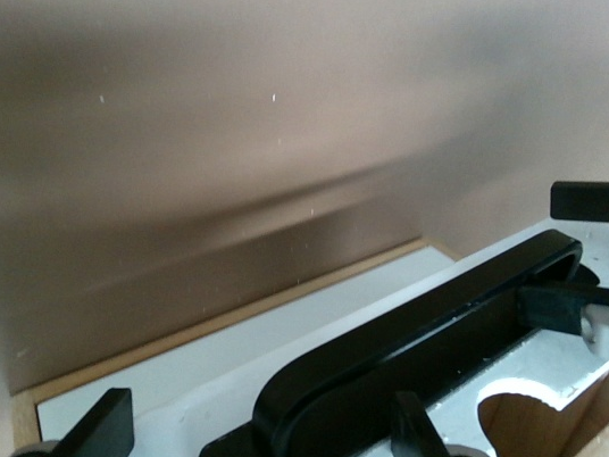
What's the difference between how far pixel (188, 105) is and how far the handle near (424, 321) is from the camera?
approximately 0.062 m

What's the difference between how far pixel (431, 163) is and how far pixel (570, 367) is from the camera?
approximately 0.168 m

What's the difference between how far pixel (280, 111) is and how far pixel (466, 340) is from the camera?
approximately 0.082 m

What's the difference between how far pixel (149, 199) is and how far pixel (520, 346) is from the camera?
approximately 0.037 m

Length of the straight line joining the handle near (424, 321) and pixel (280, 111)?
approximately 0.151 m

